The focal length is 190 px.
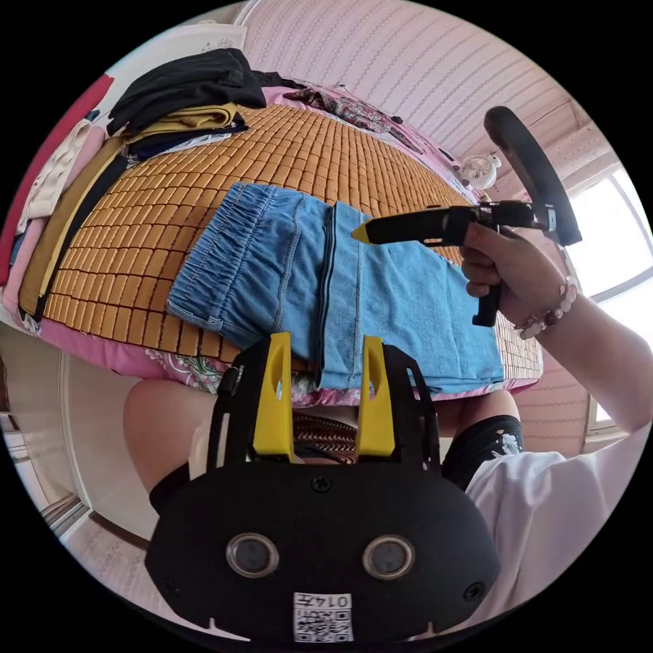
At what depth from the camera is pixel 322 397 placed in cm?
25.5

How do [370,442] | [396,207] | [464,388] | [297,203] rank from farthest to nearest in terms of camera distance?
[396,207] → [464,388] → [297,203] → [370,442]

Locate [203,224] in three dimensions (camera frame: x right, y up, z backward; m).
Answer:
(-0.180, 0.153, -0.212)

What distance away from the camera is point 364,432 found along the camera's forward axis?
0.215 feet

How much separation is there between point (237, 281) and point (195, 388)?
0.476 ft

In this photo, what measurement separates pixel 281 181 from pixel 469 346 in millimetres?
489

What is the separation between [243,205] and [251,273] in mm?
101

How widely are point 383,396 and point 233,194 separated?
0.902 feet

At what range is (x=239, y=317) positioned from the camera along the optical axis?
0.179 m

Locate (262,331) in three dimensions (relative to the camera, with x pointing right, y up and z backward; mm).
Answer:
(-71, 1, -192)

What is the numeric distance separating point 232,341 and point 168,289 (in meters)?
0.112

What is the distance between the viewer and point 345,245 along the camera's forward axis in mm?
259

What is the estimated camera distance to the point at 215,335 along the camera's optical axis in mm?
193

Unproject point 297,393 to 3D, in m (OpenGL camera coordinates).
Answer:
(-0.042, -0.078, -0.234)

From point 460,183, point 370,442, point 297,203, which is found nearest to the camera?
point 370,442

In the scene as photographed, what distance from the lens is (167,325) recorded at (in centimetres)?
17.5

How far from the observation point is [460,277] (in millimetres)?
394

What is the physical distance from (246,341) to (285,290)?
0.071 meters

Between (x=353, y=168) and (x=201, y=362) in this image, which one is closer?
(x=201, y=362)

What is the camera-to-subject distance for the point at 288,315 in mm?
207

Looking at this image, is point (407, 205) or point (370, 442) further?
point (407, 205)

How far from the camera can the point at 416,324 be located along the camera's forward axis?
0.293 metres
